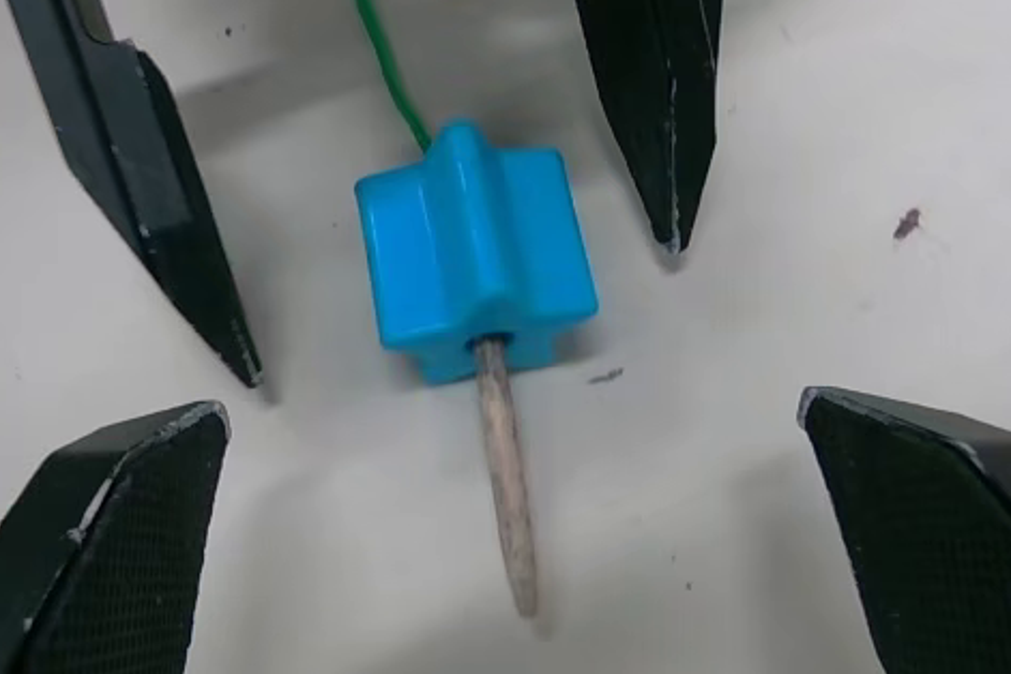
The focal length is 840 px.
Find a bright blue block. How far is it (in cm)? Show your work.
Pixel: (471, 228)
Edge pixels: (455, 122), (490, 334)
Apparent size = sqrt((490 - 455)**2 + (334 - 122)**2) = 215 px
Actual size ~ 3.3 cm
Distance from the camera = focal length * actual size / apparent size = 840 * 3.3 / 215 = 12.9 cm
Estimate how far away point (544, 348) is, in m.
0.133
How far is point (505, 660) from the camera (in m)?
0.123
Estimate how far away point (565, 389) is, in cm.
13.9
